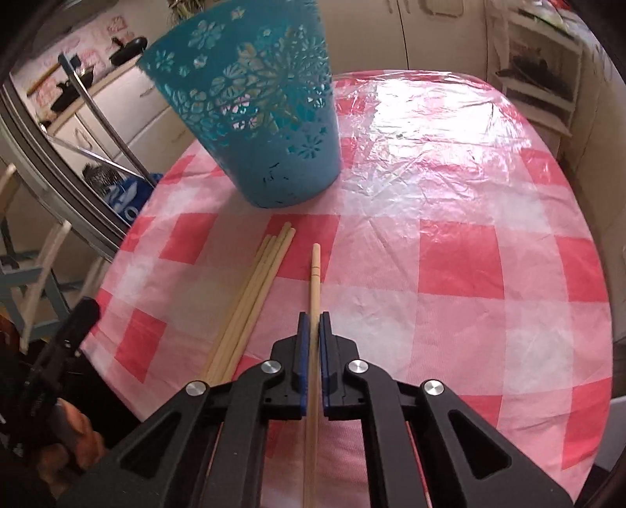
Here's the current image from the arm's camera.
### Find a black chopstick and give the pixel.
I don't see a black chopstick.

